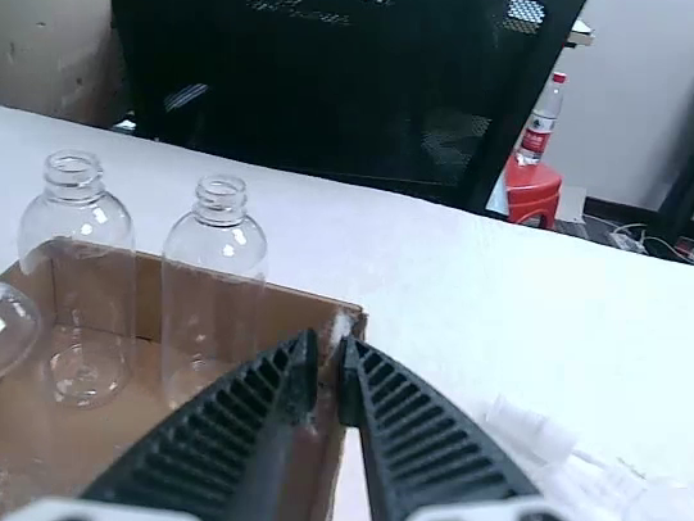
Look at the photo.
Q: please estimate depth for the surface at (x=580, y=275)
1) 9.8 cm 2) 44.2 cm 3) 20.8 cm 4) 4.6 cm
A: 2
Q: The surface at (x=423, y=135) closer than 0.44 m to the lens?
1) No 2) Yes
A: 1
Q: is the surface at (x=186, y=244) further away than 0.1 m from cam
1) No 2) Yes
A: 2
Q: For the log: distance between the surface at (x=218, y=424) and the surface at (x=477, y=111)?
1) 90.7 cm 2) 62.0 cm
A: 2
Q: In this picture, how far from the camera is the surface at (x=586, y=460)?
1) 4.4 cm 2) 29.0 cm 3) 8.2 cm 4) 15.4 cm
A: 2
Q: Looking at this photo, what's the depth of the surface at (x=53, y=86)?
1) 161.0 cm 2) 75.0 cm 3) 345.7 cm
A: 1
